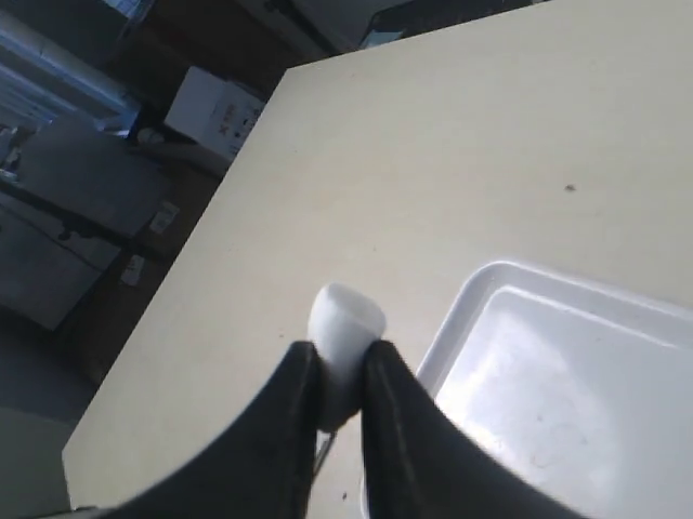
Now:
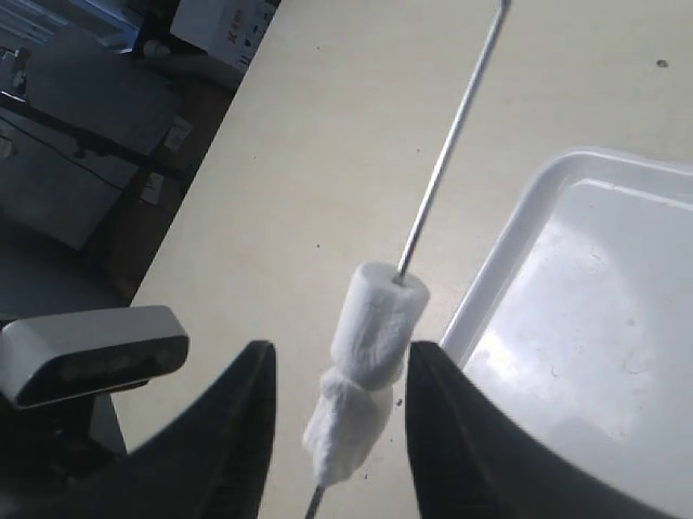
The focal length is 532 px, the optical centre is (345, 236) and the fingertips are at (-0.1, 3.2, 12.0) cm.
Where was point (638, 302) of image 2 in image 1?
[545, 400]
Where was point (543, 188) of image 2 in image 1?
[473, 292]
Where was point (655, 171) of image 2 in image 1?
[562, 283]
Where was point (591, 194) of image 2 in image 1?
[511, 299]
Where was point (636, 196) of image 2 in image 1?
[545, 303]
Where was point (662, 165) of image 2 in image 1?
[566, 278]
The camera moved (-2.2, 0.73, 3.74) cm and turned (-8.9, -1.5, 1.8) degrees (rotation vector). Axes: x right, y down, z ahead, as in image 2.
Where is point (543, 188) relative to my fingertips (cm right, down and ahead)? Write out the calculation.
Match in image 1: (473, 292)
Lens distortion: small
Corrected for the turn = (473, 292) rotated by (8.9, 1.5, -1.8) degrees = (488, 205)
Disparity in x = 488 - 543 = -55 px
Pixels from centre = 488 - 345 = 143 px
Depth = (focal length * move right - pixels from centre * move ahead) / disparity = (532 * (-2.2) - 143 * 3.74) / (-55) = (-1170.4 - 534.82) / (-55) = -1705.22 / (-55) = 31.0 cm
Right of the camera = (x - centre x) * depth / focal length = (543 - 345) * 31.0 / 532 = 11.5 cm
Down from the camera = (y - centre y) * depth / focal length = (188 - 236) * 31.0 / 532 = -2.8 cm
From the fingertips = (right, down, depth) - fingertips = (11.5, -2.8, 31.0) - (-0.1, 3.2, 12.0) = (11.6, -6.0, 19.0) cm
Between the fingers? no
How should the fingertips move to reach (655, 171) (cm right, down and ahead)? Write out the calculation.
Match in image 1: (562, 283)
Lens distortion: small
Corrected for the turn = (562, 283) rotated by (8.9, 1.5, -1.8) degrees = (578, 193)
Disparity in x = 578 - 655 = -77 px
Pixels from centre = 578 - 345 = 233 px
Depth = (focal length * move right - pixels from centre * move ahead) / disparity = (532 * (-2.2) - 233 * 3.74) / (-77) = (-1170.4 - 871.42) / (-77) = -2041.82 / (-77) = 26.5 cm
Right of the camera = (x - centre x) * depth / focal length = (655 - 345) * 26.5 / 532 = 15.4 cm
Down from the camera = (y - centre y) * depth / focal length = (171 - 236) * 26.5 / 532 = -3.2 cm
From the fingertips = (right, down, depth) - fingertips = (15.4, -3.2, 26.5) - (-0.1, 3.2, 12.0) = (15.5, -6.4, 14.5) cm
Between the fingers? no
